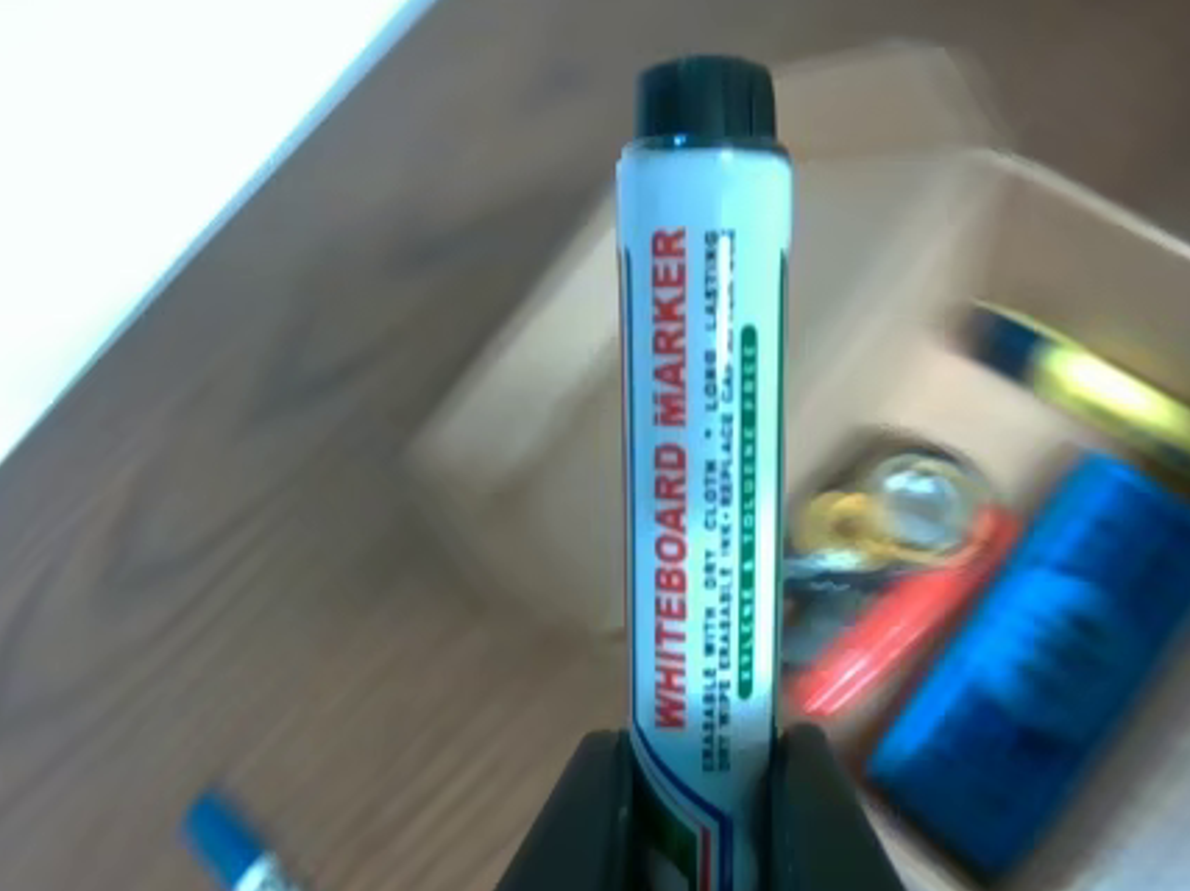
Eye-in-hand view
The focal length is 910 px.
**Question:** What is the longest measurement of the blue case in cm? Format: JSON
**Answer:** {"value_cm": 14.5}

